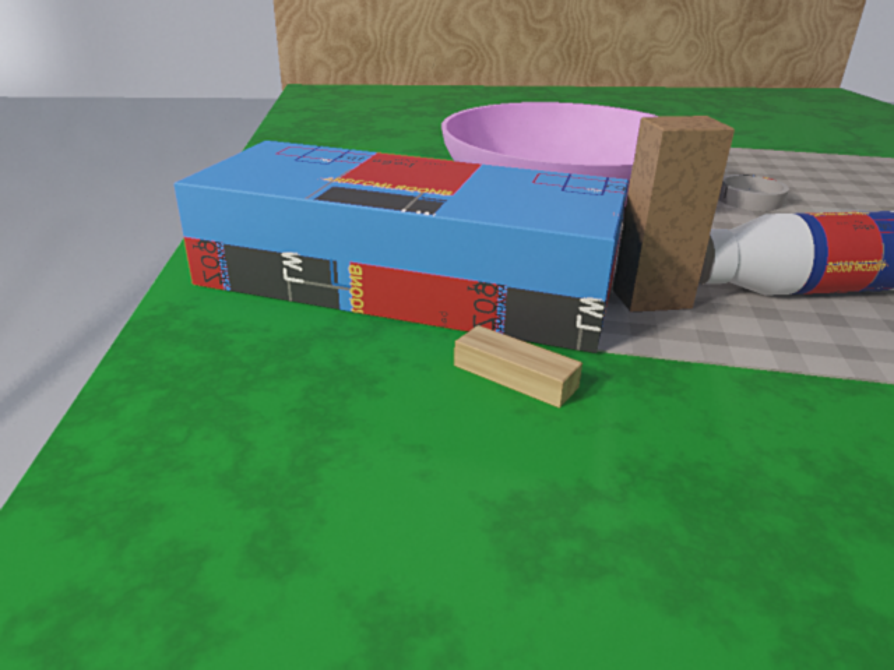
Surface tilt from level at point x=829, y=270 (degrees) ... 90
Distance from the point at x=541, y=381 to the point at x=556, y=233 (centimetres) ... 6.6
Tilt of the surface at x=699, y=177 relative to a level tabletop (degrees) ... 90
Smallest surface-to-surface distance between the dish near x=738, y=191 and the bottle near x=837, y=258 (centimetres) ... 10.4
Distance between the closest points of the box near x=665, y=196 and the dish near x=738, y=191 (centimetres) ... 16.5
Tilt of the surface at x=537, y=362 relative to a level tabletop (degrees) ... 1
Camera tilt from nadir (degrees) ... 60
